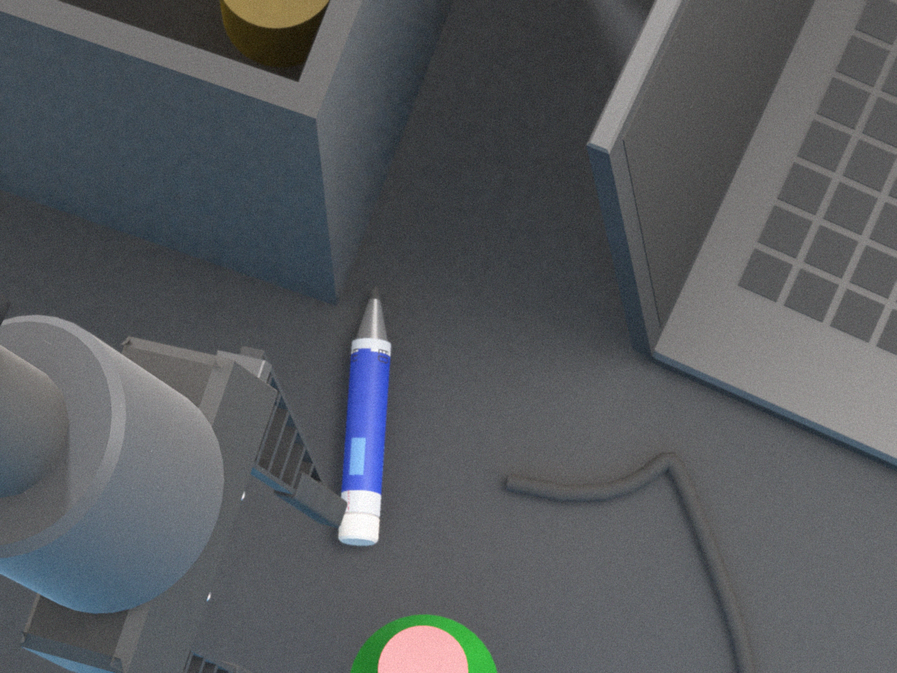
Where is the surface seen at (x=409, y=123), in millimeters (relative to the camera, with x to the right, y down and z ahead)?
(-15, -83, 1310)

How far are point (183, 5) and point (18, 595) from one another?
241mm

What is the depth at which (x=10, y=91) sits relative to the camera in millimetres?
1170

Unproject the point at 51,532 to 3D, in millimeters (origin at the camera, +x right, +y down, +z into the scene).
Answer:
(-114, 56, 969)

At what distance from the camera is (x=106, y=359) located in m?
0.981

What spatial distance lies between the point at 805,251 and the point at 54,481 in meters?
0.406

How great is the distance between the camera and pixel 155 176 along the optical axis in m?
1.207

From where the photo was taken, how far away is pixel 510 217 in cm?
129.9

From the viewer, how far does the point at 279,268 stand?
4.159 ft

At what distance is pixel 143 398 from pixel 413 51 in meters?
0.306

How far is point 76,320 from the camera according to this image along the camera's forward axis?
128.8cm

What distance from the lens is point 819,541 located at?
126.6 centimetres

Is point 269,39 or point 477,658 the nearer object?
point 477,658

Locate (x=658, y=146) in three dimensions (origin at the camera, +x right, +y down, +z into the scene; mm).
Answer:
(71, -64, 1142)

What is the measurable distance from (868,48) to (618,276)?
0.569ft

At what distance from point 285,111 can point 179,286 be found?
223 millimetres

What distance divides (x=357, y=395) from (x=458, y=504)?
56 millimetres

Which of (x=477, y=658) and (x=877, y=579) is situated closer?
(x=477, y=658)

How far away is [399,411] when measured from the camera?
1.279 metres

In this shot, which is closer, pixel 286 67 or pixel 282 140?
pixel 282 140

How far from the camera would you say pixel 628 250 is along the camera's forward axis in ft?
3.817
